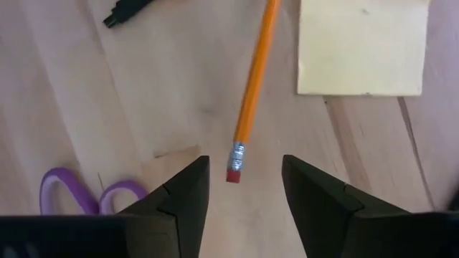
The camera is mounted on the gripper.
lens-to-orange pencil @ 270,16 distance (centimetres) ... 14.7
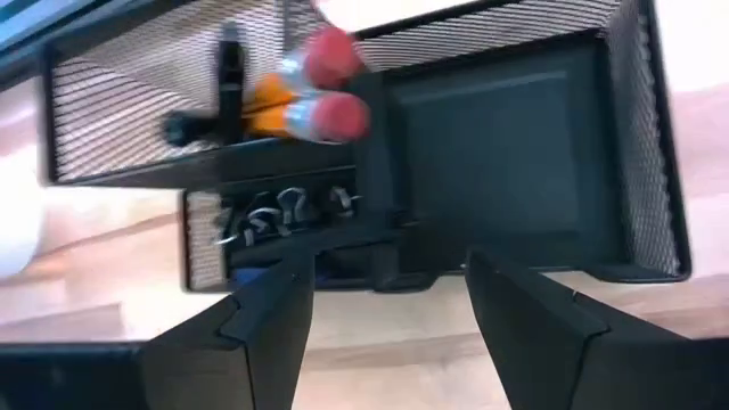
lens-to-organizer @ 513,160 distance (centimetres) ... 16.8
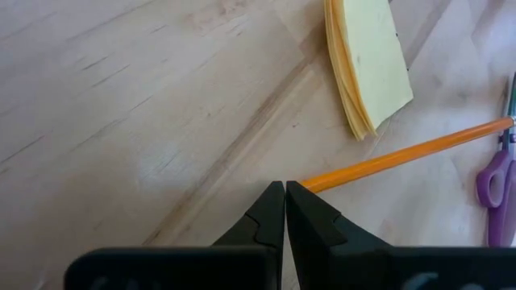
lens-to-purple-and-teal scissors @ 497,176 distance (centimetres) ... 23.2
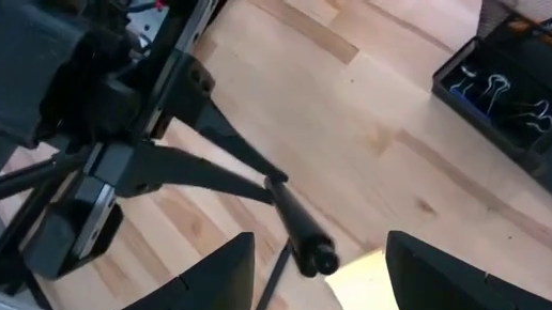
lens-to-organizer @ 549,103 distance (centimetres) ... 29.3
